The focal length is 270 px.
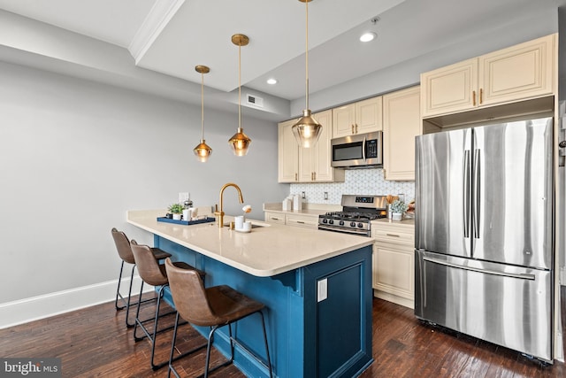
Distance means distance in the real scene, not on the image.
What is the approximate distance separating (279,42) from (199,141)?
2.00 meters

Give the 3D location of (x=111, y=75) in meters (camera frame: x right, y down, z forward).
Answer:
(-1.80, -1.19, 2.80)

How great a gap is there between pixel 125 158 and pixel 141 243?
1.07 m

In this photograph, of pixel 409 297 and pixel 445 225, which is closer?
pixel 445 225

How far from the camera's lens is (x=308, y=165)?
4363 mm

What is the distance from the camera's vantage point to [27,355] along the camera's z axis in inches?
82.1

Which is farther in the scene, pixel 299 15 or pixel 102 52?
pixel 102 52

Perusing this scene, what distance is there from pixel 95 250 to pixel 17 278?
2.14ft

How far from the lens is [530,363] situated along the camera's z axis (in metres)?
1.97

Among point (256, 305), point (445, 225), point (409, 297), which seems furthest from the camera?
point (409, 297)

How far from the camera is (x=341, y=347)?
173 centimetres

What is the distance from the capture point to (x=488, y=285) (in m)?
2.13

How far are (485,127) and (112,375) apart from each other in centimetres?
337

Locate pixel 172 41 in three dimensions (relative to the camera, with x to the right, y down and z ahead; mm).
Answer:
(-976, -1298, 2342)

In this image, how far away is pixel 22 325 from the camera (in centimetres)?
253

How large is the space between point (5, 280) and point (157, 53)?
102 inches

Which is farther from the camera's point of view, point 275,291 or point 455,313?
point 455,313

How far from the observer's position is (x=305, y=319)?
1465 millimetres

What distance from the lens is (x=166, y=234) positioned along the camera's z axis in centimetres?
220

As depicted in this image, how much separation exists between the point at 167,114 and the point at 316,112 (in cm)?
217

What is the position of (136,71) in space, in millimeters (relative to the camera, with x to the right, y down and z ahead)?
(-1579, -1269, 2873)

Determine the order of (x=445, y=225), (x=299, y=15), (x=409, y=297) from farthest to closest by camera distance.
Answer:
(x=409, y=297) > (x=445, y=225) > (x=299, y=15)

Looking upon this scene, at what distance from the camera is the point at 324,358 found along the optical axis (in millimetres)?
1601
